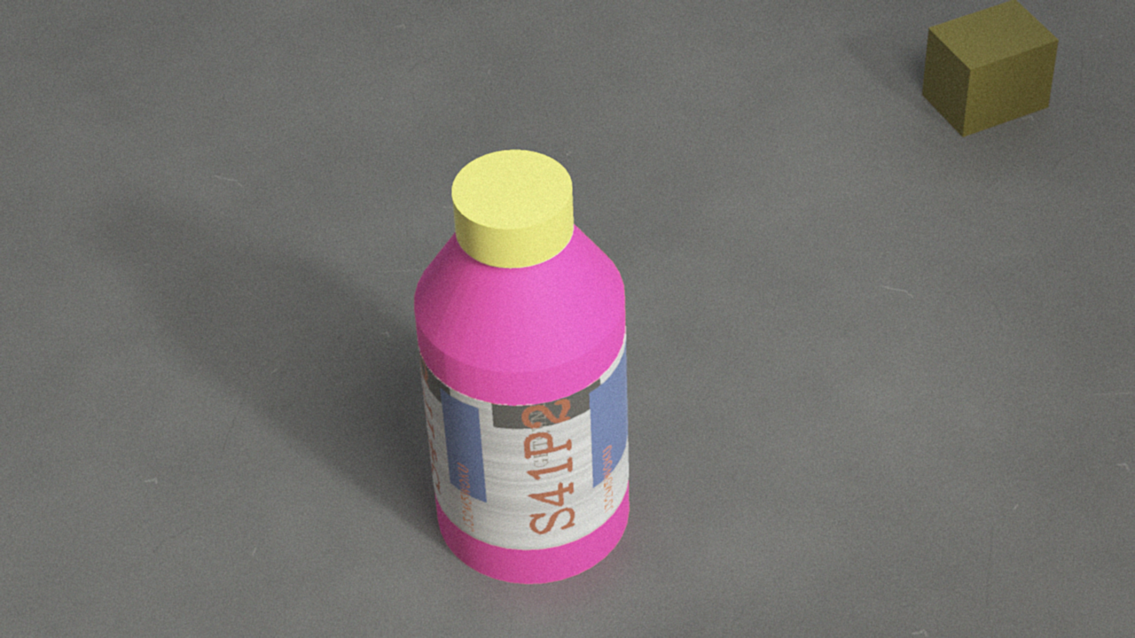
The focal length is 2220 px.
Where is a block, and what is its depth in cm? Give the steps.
Position in the image: (989, 67)
Opposite edges: (922, 90), (1057, 45)
Span in the image = sqrt((1057 - 922)^2 + (90 - 45)^2) = 142 px
True span: about 4.8 cm
Distance = focal length * true span / span in the image = 2220 * 4.8 / 142 = 75.0 cm
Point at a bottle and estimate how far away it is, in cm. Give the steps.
Position in the image: (524, 377)
Opposite edges: (420, 369), (625, 363)
Span in the image = sqrt((625 - 420)^2 + (369 - 363)^2) = 205 px
True span: about 5.4 cm
Distance = focal length * true span / span in the image = 2220 * 5.4 / 205 = 58.5 cm
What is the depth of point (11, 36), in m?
0.809
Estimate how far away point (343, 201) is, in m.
0.738
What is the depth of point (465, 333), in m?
0.561
